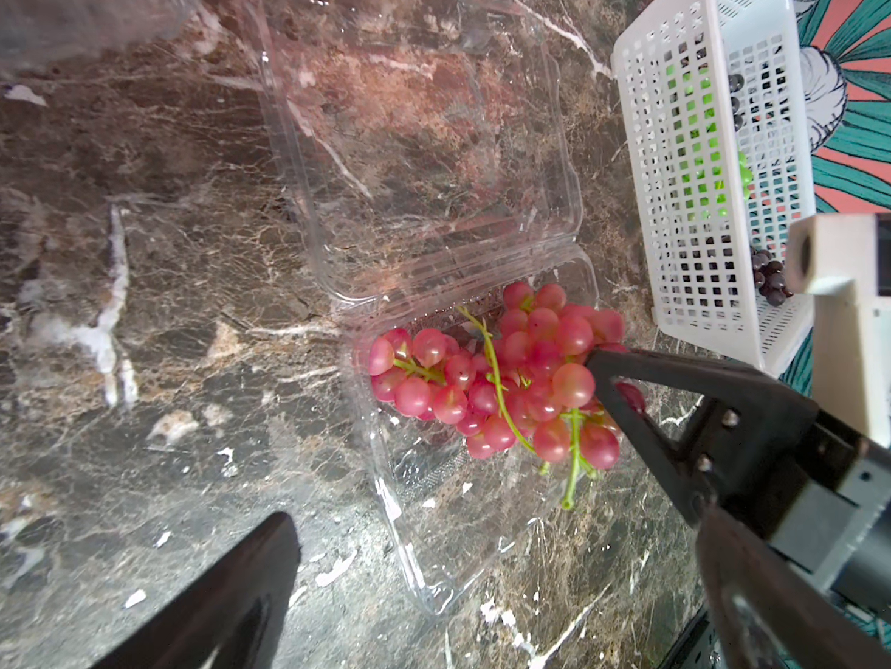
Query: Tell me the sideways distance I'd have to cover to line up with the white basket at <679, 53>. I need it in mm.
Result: 151 mm to the right, approximately.
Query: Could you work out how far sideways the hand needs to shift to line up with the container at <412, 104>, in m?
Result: 0.048 m to the left to line up with the container at <412, 104>.
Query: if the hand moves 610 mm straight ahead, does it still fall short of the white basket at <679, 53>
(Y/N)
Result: N
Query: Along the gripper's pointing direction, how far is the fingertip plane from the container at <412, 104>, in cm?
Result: Approx. 20.5 cm.
